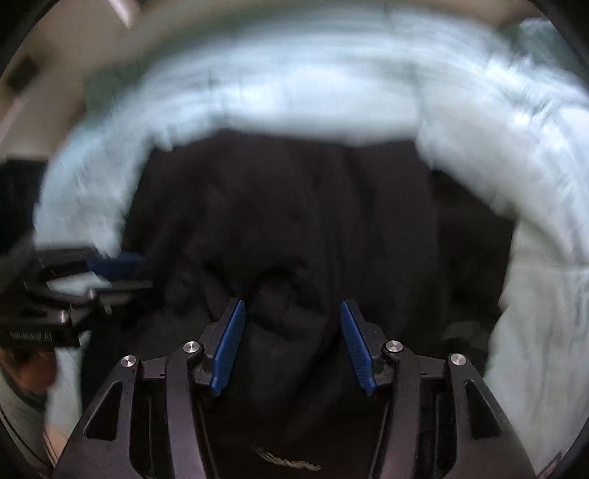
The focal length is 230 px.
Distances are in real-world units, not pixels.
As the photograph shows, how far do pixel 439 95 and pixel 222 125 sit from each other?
0.312 m

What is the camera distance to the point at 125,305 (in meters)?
0.136

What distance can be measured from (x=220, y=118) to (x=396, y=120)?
9.20 inches

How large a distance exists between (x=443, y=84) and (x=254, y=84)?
29.0 cm

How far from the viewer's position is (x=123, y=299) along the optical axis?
0.436 ft

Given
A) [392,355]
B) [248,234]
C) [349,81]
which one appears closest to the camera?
[392,355]

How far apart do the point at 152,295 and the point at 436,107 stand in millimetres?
386

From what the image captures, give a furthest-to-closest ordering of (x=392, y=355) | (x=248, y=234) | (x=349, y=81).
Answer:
(x=349, y=81), (x=248, y=234), (x=392, y=355)

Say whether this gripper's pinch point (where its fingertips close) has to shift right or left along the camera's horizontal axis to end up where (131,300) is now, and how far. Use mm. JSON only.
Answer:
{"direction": "left", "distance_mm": 130}

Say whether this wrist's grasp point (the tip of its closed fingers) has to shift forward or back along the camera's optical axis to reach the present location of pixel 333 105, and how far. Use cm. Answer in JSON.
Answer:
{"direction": "forward", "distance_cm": 10.4}

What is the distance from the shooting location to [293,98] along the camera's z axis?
0.809 feet

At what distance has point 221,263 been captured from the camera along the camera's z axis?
0.170 m

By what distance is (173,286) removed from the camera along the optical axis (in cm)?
16.8

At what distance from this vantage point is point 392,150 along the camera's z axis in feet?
0.656

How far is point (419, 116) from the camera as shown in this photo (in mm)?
213

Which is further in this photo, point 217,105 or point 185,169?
point 217,105

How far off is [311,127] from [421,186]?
13.8 cm

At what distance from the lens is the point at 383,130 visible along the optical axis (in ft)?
0.713

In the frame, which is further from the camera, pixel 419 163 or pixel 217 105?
pixel 217 105

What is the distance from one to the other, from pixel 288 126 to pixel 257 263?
172 millimetres

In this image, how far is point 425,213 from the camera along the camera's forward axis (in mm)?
168

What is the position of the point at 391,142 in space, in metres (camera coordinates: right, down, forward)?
(0.106, -0.111, 0.207)

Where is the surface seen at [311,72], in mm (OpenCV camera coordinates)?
(26, -248, 250)

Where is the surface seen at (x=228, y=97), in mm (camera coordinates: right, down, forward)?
(-98, -221, 270)

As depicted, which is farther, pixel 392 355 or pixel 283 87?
pixel 283 87

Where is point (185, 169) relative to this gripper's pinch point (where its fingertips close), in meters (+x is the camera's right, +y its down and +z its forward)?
(-0.110, -0.113, 0.068)

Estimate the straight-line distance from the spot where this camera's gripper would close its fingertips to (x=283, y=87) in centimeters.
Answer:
28.4
